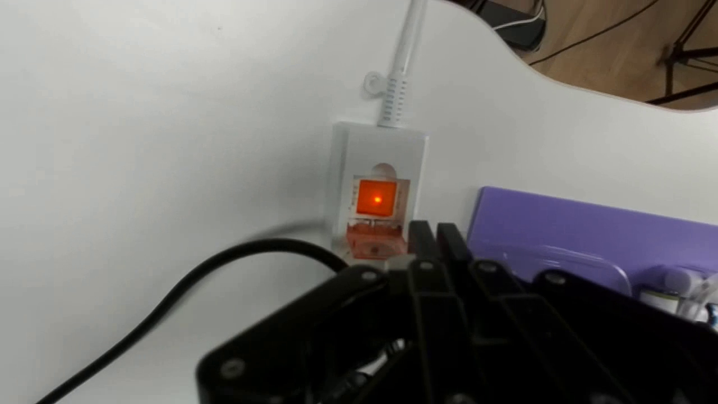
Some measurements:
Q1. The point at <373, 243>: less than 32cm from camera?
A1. yes

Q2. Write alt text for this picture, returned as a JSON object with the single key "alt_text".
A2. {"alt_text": "A black robot gripper beside a white power strip with a lit orange switch on a white tabletop"}

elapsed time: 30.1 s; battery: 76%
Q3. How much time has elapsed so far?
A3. 30.1 s have elapsed.

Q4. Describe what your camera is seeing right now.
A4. A black gripper is reaching over a white table toward a small white power strip with a glowing orange switch, with a purple board to the right.

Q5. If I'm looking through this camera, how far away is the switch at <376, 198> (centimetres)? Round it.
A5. 25cm

